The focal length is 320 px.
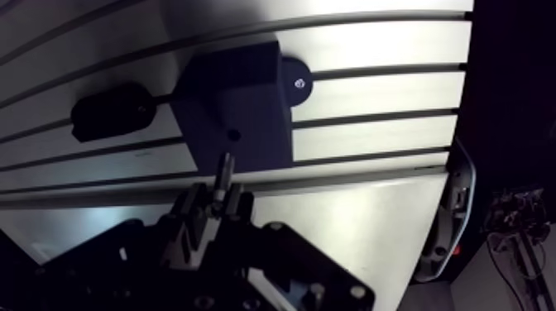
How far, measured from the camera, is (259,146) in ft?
0.744

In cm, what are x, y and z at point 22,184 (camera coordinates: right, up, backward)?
(-39.9, -3.2, -38.4)

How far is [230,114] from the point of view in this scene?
20.8 centimetres

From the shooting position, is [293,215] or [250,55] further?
[293,215]

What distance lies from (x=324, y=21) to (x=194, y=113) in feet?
0.411

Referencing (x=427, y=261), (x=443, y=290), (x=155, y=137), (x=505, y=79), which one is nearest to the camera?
(x=155, y=137)

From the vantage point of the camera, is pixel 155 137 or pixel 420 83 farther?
pixel 155 137

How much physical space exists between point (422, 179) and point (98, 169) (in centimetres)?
38.5

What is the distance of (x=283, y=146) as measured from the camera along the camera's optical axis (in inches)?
8.89

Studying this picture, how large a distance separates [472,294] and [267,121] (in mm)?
2663

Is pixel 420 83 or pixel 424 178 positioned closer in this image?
pixel 420 83

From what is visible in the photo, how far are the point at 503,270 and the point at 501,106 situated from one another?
3.857ft

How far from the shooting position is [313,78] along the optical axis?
26.7 centimetres

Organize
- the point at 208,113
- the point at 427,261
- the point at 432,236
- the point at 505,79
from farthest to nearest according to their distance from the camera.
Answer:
the point at 505,79 → the point at 427,261 → the point at 432,236 → the point at 208,113

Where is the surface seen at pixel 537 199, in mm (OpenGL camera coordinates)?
(1806, -245, -1615)

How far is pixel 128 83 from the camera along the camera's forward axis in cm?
27.0

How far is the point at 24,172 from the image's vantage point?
366mm

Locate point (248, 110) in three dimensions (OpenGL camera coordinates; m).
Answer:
(-0.017, 0.035, -0.205)

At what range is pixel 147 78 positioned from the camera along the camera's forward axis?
10.54 inches

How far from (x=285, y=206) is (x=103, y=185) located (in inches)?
9.47

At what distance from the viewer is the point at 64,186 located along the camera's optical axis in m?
0.384

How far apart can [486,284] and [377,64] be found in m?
2.440

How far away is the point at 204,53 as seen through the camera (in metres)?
0.250
